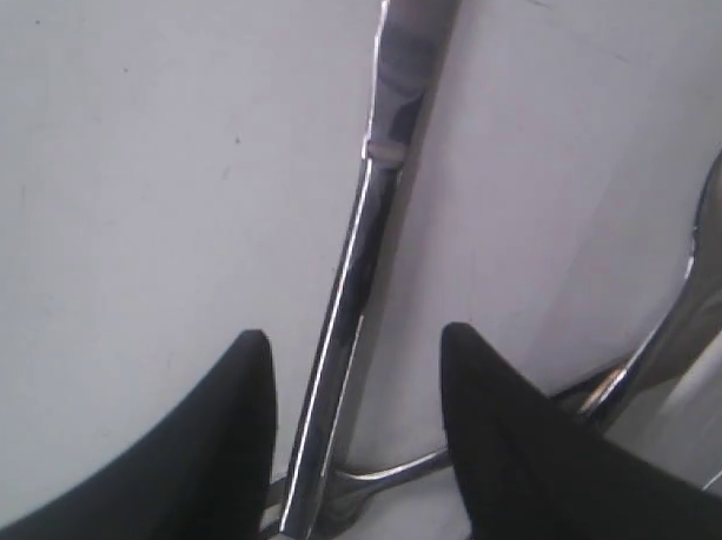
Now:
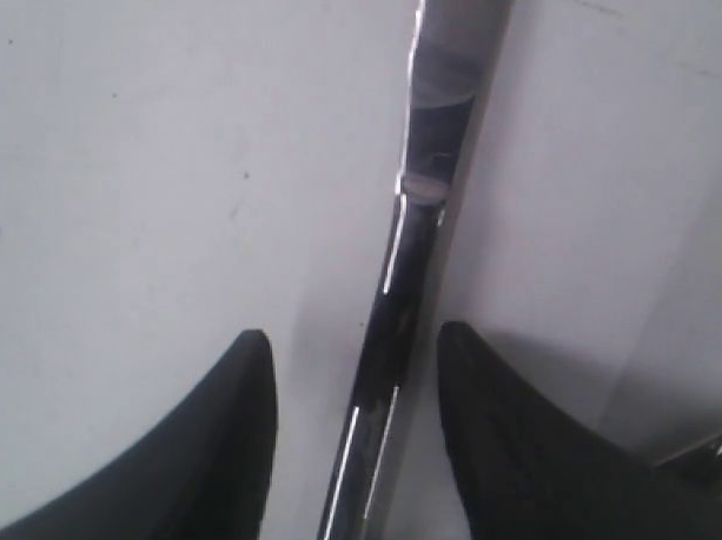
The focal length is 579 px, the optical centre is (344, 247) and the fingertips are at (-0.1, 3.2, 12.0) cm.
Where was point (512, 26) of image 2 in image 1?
[461, 18]
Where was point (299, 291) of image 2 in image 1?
[281, 241]
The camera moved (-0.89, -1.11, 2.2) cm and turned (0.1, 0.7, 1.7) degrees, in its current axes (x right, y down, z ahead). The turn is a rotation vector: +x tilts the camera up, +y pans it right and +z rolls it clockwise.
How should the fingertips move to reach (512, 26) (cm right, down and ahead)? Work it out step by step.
In image 1: (461, 18)
Lens distortion: small
Corrected for the turn = (461, 18) rotated by (-0.1, -0.7, -1.7) degrees = (447, 16)
Shift in x = 447 - 512 = -65 px
Pixels from centre = 447 - 344 = 103 px
Depth = (focal length * move right - pixels from centre * move ahead) / shift = (579 * (-0.89) - 103 * 2.2) / (-65) = (-515.31 - 226.6) / (-65) = -741.91 / (-65) = 11.4 cm
Right of the camera = (x - centre x) * depth / focal length = (512 - 344) * 11.4 / 579 = 3.3 cm
Down from the camera = (y - centre y) * depth / focal length = (26 - 247) * 11.4 / 579 = -4.4 cm
From the fingertips = (right, down, depth) - fingertips = (3.3, -4.4, 11.4) - (-0.1, 3.2, 12.0) = (3.4, -7.6, -0.6) cm
Between the fingers? no
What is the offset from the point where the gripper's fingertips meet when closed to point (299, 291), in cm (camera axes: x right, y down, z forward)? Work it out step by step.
In image 1: (281, 241)
Lens distortion: small
Corrected for the turn = (281, 241) rotated by (-0.1, -0.7, -1.7) degrees = (274, 244)
Shift in y = 244 - 291 = -47 px
Pixels from centre = 244 - 247 = -3 px
Depth = (focal length * move down - pixels from centre * move ahead) / shift = (579 * (-1.11) - (-3) * 2.2) / (-47) = (-642.69 - (-6.6)) / (-47) = -636.09 / (-47) = 13.5 cm
Right of the camera = (x - centre x) * depth / focal length = (299 - 344) * 13.5 / 579 = -1.0 cm
Down from the camera = (y - centre y) * depth / focal length = (291 - 247) * 13.5 / 579 = 1.0 cm
From the fingertips = (right, down, depth) - fingertips = (-1.0, 1.0, 13.5) - (-0.1, 3.2, 12.0) = (-0.9, -2.2, 1.5) cm
Between the fingers? no
